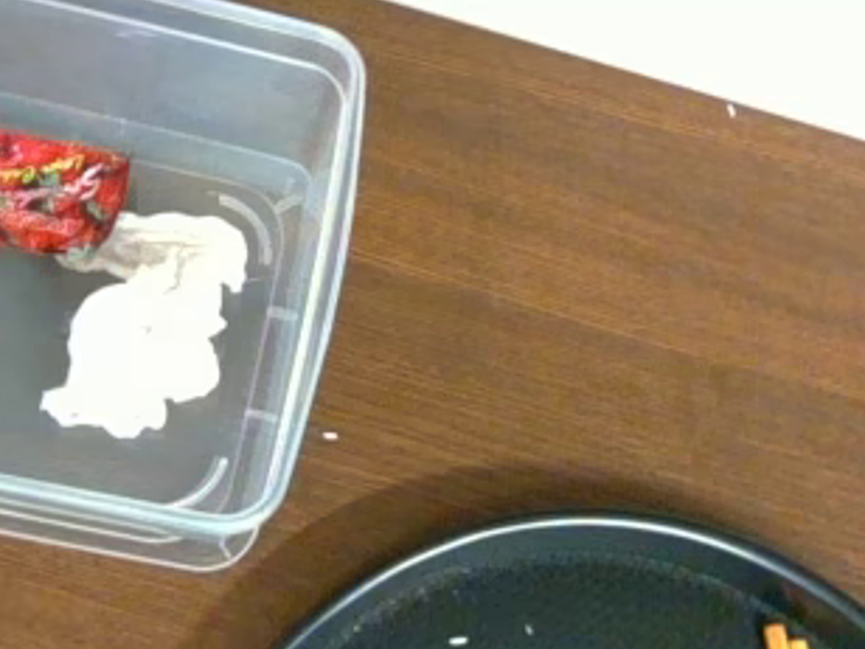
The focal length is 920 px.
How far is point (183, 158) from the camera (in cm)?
41.3
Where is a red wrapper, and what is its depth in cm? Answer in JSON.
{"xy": [32, 192], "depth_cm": 38.0}
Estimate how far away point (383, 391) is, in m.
0.404
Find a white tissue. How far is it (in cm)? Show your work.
Location: (175, 254)
Edges: (131, 435), (158, 215)
Apparent span = √((158 - 131)² + (435 - 215)²) = 222 px
True span ≈ 9.3 cm
Depth = focal length · true span / apparent span = 920 · 9.3 / 222 = 38.5 cm
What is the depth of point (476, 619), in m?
0.374
